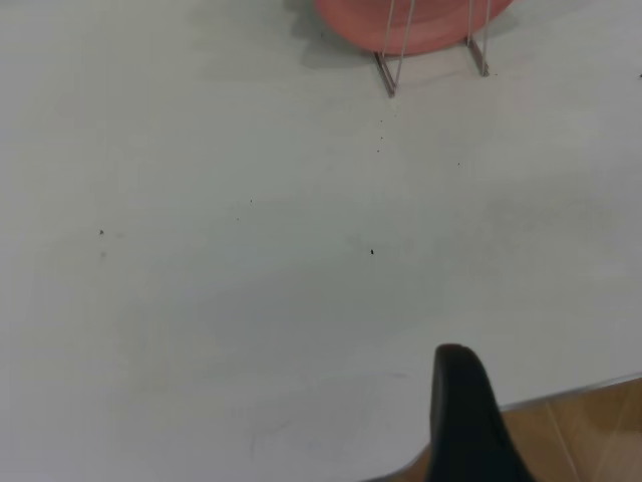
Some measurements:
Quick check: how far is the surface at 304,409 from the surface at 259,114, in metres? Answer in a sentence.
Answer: distance from the surface at 304,409 to the surface at 259,114 is roughly 0.258 m
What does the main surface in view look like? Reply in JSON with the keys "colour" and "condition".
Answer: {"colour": "pale grey-white", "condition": "scuffed, with small dark specks"}
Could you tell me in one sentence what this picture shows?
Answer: A mostly bare, pale surface is seen from above, with part of a reddish rounded object by thin metal rods at the top, a dark gripper finger at the bottom, and a brown floor in the lower right corner.
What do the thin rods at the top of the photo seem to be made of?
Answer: They seem to be made of metal.
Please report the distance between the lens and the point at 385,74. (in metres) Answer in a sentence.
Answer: The distance between the lens and the point at 385,74 is 0.548 m.
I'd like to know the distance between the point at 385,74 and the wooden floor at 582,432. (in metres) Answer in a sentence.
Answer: As the crow flies, the point at 385,74 to the wooden floor at 582,432 is 0.330 m.
